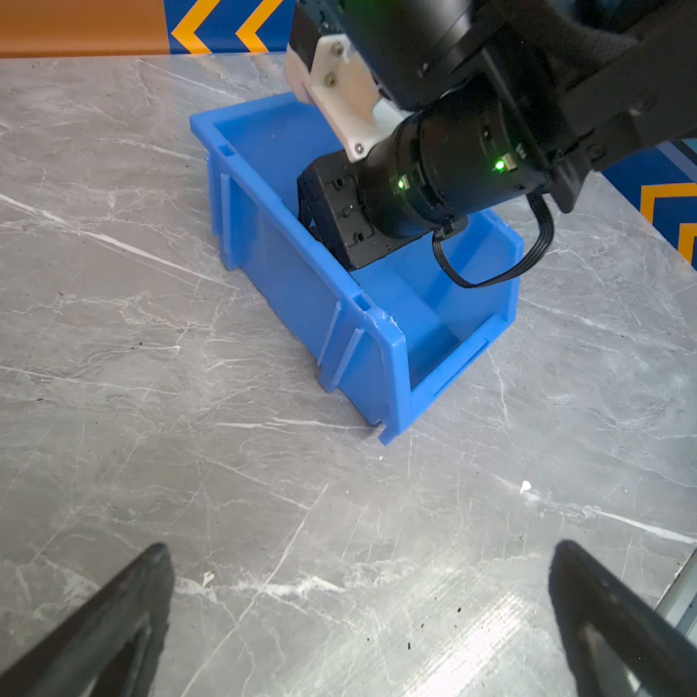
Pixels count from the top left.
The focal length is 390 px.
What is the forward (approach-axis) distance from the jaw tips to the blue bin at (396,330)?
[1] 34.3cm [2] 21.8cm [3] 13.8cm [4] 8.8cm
3

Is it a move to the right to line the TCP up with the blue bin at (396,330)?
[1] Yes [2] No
1

